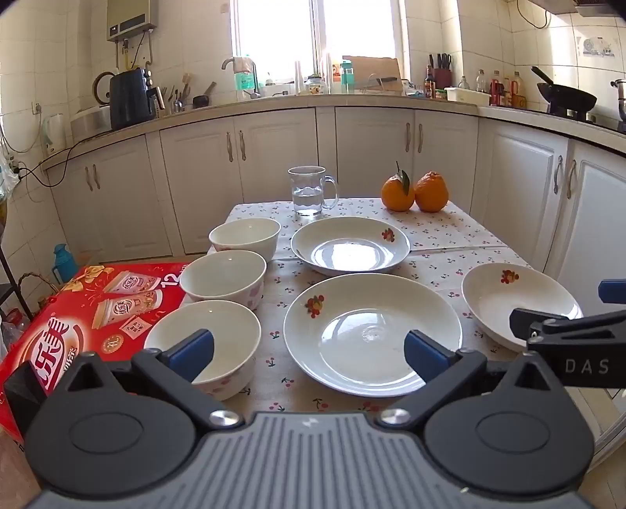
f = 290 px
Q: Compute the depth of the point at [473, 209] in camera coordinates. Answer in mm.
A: about 1396 mm
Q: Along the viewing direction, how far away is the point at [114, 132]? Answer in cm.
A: about 109.0 cm
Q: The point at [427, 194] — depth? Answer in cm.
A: about 60.3 cm
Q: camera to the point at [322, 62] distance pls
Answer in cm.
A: about 147.0 cm
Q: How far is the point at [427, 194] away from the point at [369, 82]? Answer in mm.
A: about 1220 mm
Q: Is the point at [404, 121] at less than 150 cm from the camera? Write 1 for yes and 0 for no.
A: 1
